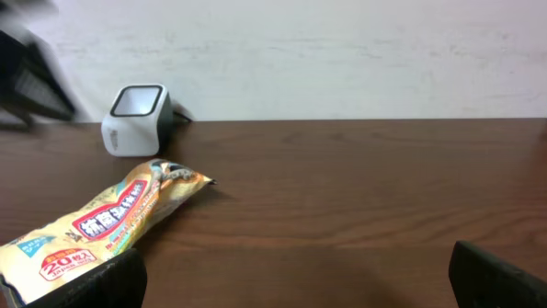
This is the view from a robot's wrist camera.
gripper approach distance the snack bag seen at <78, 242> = 14.9 cm
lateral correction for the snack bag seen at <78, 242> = Left
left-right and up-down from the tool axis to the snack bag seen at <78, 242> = Left: 20.1 cm and down: 11.1 cm
